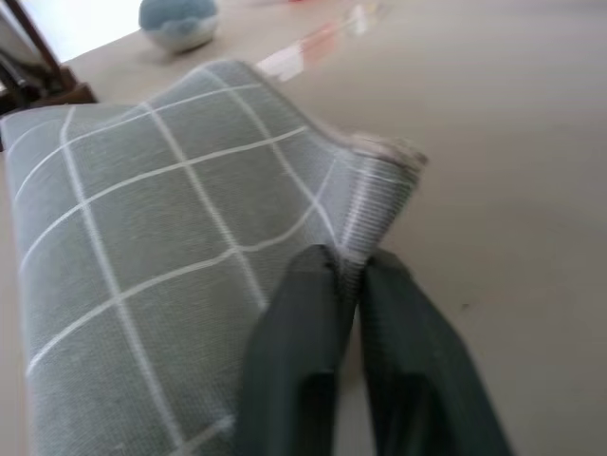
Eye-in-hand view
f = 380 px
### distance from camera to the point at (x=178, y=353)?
8 cm

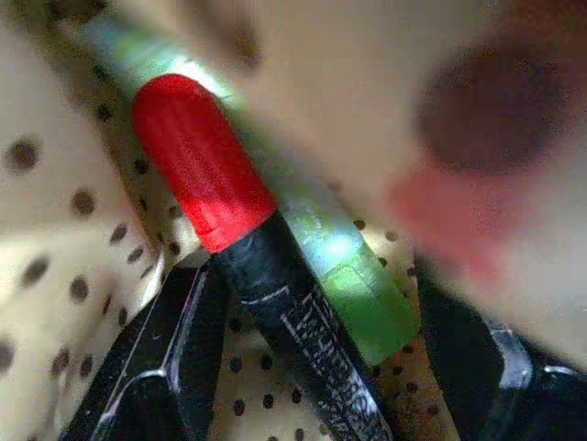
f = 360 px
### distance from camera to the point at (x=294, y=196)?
9 cm

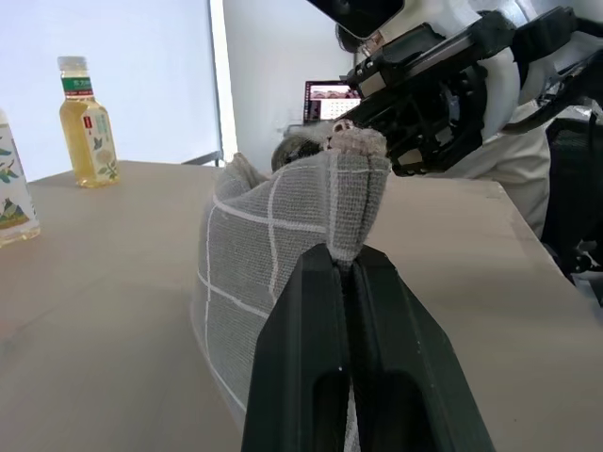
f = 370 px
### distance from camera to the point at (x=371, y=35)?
17 cm

